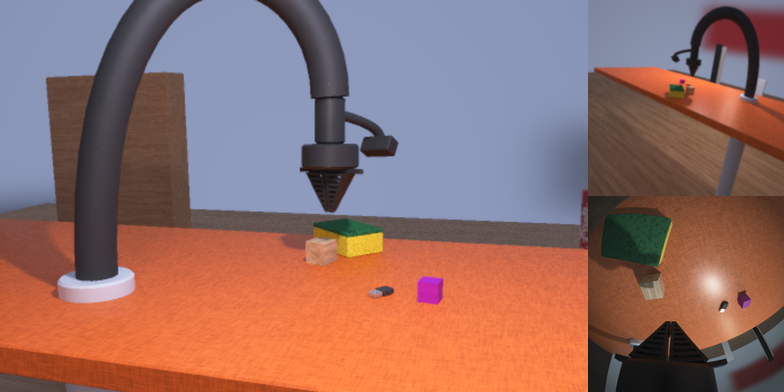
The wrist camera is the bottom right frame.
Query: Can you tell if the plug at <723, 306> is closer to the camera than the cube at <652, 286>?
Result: No.
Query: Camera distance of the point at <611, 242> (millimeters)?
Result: 77 mm.
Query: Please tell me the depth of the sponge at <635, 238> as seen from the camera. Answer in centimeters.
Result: 8 cm.
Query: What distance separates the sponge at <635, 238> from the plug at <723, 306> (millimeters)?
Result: 214 mm.
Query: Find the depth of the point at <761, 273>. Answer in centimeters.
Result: 16 cm.
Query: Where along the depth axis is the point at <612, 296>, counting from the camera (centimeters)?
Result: 17 cm.
